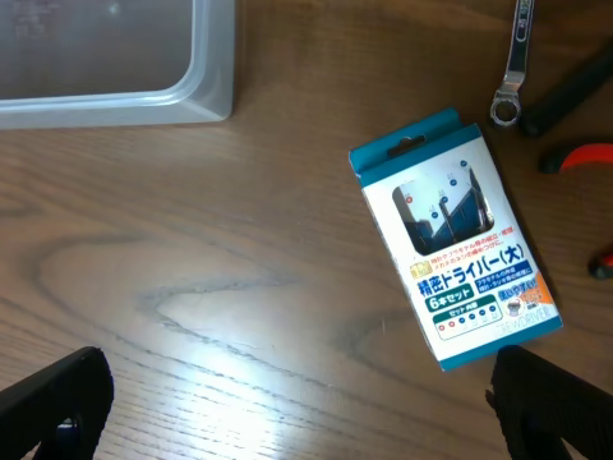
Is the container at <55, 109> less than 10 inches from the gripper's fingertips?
yes
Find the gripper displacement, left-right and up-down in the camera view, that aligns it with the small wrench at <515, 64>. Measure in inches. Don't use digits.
right five inches, then up two inches
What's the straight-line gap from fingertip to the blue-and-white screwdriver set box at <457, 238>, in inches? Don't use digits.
seven inches
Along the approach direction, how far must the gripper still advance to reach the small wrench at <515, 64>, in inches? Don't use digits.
eight inches
